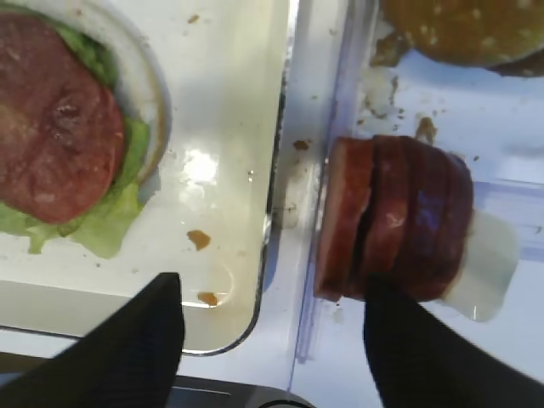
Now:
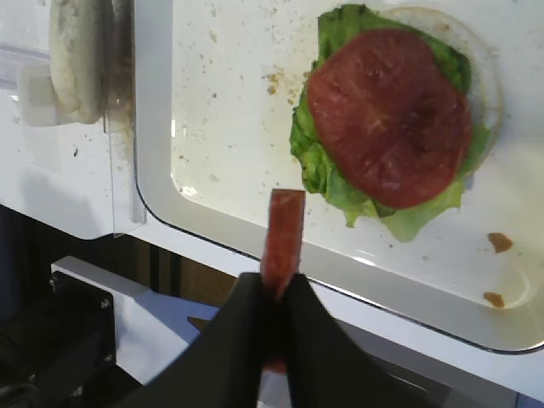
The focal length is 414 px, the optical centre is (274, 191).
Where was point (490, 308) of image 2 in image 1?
[206, 309]
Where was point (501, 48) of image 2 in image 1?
[149, 38]
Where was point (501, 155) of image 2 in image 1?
[178, 150]
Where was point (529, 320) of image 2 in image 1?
[238, 312]
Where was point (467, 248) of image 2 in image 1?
[172, 252]
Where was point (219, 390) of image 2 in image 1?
on the gripper
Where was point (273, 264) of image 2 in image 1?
moved
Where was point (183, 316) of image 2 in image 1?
out of view
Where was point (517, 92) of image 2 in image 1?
[176, 84]
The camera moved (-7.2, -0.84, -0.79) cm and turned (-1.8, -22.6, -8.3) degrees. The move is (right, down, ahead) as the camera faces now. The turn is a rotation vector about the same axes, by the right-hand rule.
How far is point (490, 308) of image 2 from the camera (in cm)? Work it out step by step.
In image 1: (206, 309)
Lens distortion: small
Corrected for the turn = (206, 309) rotated by (1.8, 22.6, 8.3) degrees = (355, 297)
Parallax in x = 355 - 490 = -135 px
Pixels from centre = 355 - 274 = 81 px
Depth = (focal length * move right - pixels from centre * move ahead) / parallax = (414 * (-7.2) - 81 * (-0.79)) / (-135) = (-2980.8 - (-63.99)) / (-135) = -2916.81 / (-135) = 21.6 cm
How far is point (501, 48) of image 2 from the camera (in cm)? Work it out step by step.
In image 1: (149, 38)
Lens distortion: small
Corrected for the turn = (149, 38) rotated by (1.8, 22.6, 8.3) degrees = (339, 23)
Parallax in x = 339 - 501 = -162 px
Pixels from centre = 339 - 274 = 65 px
Depth = (focal length * move right - pixels from centre * move ahead) / parallax = (414 * (-7.2) - 65 * (-0.79)) / (-162) = (-2980.8 - (-51.35)) / (-162) = -2929.45 / (-162) = 18.1 cm
